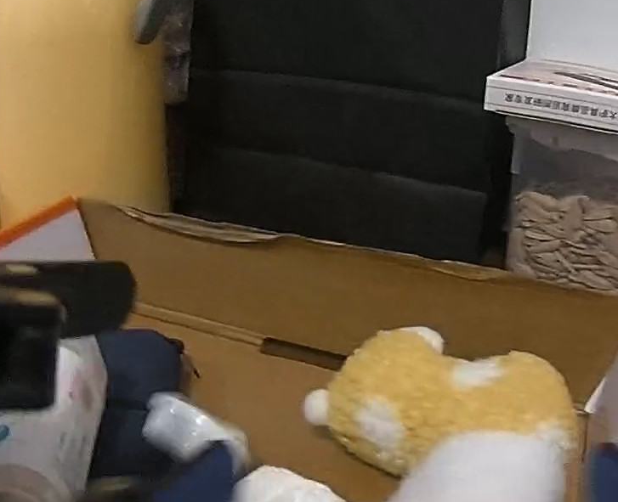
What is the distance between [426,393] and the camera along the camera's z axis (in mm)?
232

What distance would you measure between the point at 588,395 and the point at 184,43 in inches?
16.10

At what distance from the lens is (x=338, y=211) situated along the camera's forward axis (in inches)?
18.79

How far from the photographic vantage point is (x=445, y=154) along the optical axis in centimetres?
42.4

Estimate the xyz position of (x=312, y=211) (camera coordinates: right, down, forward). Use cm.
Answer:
(0.2, -3.0, 48.9)

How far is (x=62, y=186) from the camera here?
16.16 inches

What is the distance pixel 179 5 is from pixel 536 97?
31.0 centimetres

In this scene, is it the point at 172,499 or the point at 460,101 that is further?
the point at 460,101

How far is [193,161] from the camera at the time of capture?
0.53 metres

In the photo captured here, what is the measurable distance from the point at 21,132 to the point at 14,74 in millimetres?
40

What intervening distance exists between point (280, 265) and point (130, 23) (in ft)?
0.67

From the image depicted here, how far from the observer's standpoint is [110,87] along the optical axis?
40.2 cm

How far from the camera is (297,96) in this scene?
46.8cm

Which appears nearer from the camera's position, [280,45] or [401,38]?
[401,38]

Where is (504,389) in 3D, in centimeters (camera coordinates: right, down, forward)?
(7.1, 5.1, 21.9)

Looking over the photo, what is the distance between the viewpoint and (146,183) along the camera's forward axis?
0.45 metres

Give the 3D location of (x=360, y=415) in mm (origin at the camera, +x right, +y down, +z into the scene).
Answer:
(20, 65, 243)

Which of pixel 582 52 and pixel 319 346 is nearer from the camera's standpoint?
pixel 319 346

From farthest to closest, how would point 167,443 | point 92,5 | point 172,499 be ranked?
point 92,5 > point 167,443 > point 172,499

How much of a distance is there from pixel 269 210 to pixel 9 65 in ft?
0.77

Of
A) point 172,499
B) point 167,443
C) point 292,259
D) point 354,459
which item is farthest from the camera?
point 292,259

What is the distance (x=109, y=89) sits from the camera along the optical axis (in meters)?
0.40

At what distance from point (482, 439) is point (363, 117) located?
29.2cm
